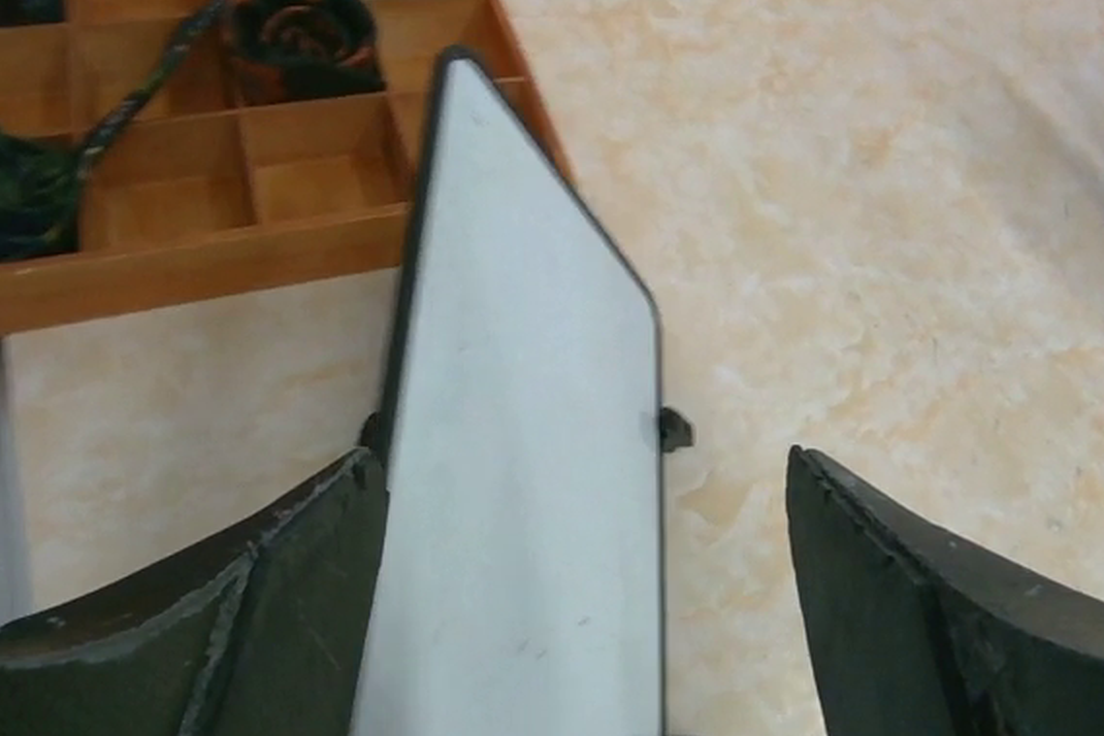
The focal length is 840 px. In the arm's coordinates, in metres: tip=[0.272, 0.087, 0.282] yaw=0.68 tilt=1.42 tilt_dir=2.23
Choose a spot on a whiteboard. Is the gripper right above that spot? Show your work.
Whiteboard: pixel (511, 682)
Going straight down, the gripper lands at: (540, 655)
Error right in the picture ≈ -0.010 m
Error up in the picture ≈ -0.011 m
Picture right, in the arm's axes = (cos(yaw), sin(yaw)) = (cos(0.68), sin(0.68)) = (0.778, 0.629)
Picture up, in the arm's axes = (-sin(yaw), cos(yaw)) = (-0.629, 0.778)
Move = error right × picture right + error up × picture up = -0.010 × (0.778, 0.629) + (-0.011) × (-0.629, 0.778) = (-0.001, -0.015) m
Target = tip + move = (0.272, 0.087) + (-0.001, -0.015) = (0.271, 0.072) m
Length of the move = √((-0.001)² + (-0.015)²) = 0.015 m
Lined up (within 0.02 m)? 0.015 < 0.02, so yes
